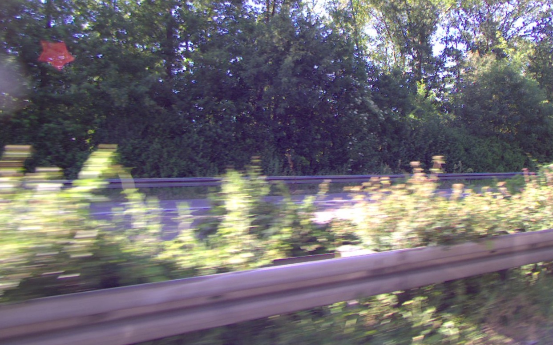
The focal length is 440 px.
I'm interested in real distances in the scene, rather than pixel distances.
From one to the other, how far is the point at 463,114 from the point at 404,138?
799cm

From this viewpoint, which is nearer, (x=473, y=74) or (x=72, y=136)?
(x=72, y=136)

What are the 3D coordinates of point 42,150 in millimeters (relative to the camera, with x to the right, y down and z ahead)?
(-8864, -813, 16785)

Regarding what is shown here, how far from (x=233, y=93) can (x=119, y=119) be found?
5.59 m

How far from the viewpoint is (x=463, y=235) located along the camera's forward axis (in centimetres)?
365

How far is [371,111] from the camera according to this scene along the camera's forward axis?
2443cm

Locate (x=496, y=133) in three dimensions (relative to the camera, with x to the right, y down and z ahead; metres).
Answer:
(15.69, -2.67, 30.90)

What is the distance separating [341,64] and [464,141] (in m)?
10.0

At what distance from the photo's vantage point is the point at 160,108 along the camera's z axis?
18.5 m

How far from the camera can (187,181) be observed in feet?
55.5

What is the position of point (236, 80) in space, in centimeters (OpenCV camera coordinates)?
(-199, -445, 2191)

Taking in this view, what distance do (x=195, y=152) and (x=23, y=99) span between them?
690cm

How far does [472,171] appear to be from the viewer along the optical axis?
25.4m

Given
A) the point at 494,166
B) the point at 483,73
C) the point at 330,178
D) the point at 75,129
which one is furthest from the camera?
the point at 483,73

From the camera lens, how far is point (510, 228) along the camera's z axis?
4095mm

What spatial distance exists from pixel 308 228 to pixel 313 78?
18315 mm

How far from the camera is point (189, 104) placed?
20548mm

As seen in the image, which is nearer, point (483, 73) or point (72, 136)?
point (72, 136)

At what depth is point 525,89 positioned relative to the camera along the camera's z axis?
3091 centimetres

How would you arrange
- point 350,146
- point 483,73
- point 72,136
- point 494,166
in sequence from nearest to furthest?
point 72,136 < point 350,146 < point 494,166 < point 483,73

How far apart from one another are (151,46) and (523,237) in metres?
21.9

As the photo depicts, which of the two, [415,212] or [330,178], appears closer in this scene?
[415,212]

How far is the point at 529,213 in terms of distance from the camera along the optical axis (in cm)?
466
